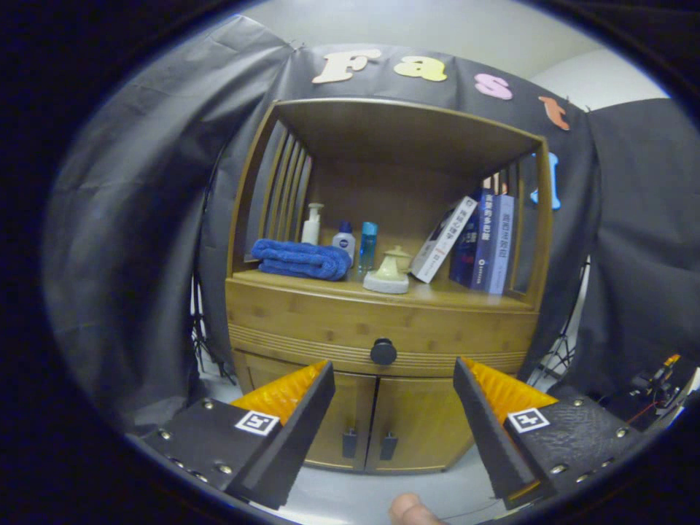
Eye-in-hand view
**How much depth separates the round dark knob @ x=383, y=351 from the folded blue towel @ x=300, y=259? (in centimeters)**
10.1

**Let me know the depth of the pale lidded jar @ x=402, y=259. (in centimeters)**
58.9

**Depth check: which is nearer the camera, the wooden cabinet @ x=384, y=306 or pixel x=566, y=324?**
wooden cabinet @ x=384, y=306

**For pixel x=491, y=391 and pixel x=565, y=304, whose distance to the camera is larger?**
pixel x=565, y=304

**Give me the range from the camera to pixel x=456, y=195. (in centimeters)**
65.9

